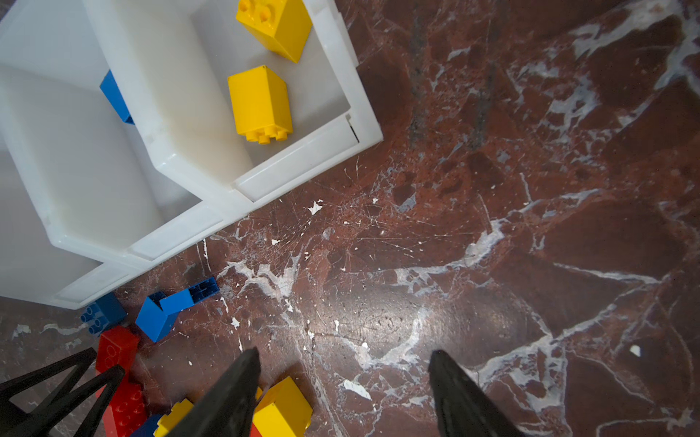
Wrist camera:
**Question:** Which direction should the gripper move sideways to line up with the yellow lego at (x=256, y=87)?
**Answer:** left

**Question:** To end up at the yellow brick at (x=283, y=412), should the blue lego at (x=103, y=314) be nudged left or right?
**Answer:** right

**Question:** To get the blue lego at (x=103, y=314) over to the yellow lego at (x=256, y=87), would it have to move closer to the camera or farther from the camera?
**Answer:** closer

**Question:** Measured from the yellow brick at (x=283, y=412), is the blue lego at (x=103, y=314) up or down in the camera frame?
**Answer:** up

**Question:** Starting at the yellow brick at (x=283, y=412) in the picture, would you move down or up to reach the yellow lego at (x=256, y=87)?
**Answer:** up

